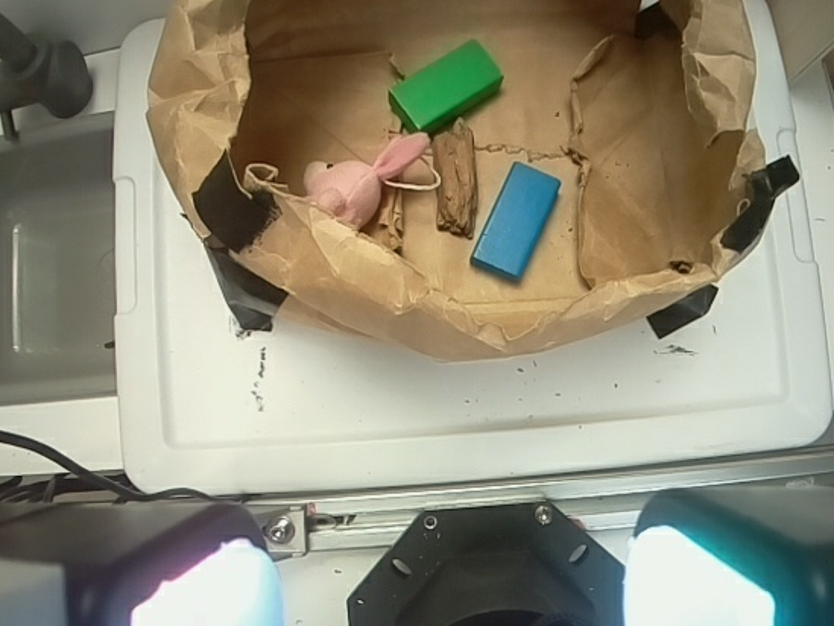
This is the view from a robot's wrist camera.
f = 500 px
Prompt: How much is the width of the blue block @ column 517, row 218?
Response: For the blue block @ column 517, row 218, the width is 3.0 centimeters.

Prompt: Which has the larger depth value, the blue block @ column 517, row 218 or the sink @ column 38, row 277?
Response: Between the blue block @ column 517, row 218 and the sink @ column 38, row 277, the one lying at greater depth is the sink.

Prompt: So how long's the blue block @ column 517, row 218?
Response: Physically, the blue block @ column 517, row 218 is about 6.4 centimeters in length.

